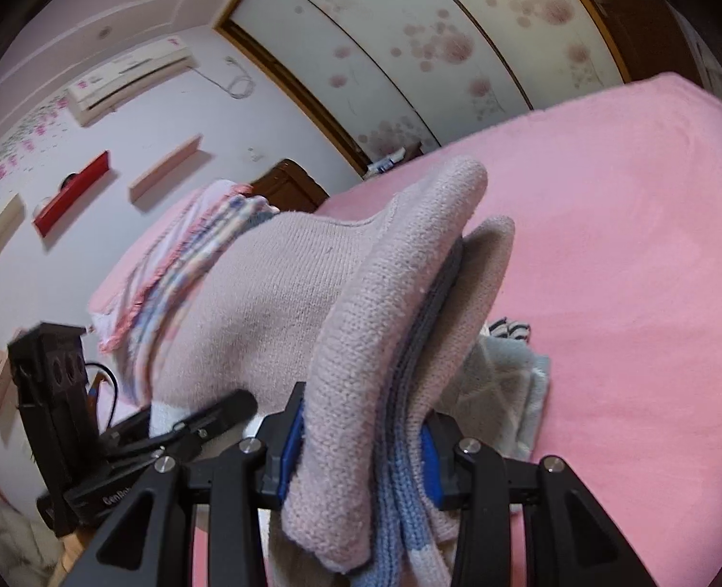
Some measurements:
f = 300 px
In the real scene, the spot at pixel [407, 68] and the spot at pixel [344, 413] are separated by 2.04 metres, point to point.
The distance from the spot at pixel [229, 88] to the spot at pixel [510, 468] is 2.27 metres.
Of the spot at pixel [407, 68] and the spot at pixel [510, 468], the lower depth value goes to the spot at pixel [510, 468].
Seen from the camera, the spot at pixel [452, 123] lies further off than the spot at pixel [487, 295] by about 1.53 metres.
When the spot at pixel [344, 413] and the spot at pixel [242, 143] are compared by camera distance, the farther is the spot at pixel [242, 143].
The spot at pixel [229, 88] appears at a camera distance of 1.51 metres.
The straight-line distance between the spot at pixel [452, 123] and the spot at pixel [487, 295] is 1.98 metres.
